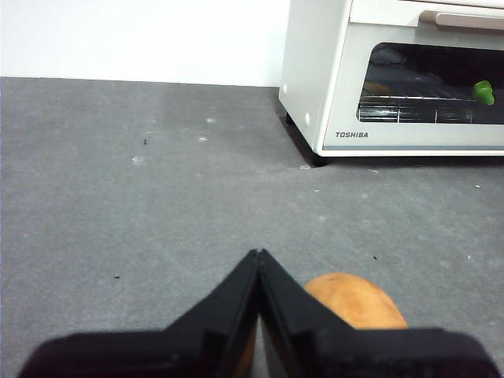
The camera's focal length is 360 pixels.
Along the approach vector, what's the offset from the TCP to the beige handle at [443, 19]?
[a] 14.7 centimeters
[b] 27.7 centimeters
b
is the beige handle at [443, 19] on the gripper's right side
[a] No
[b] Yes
b
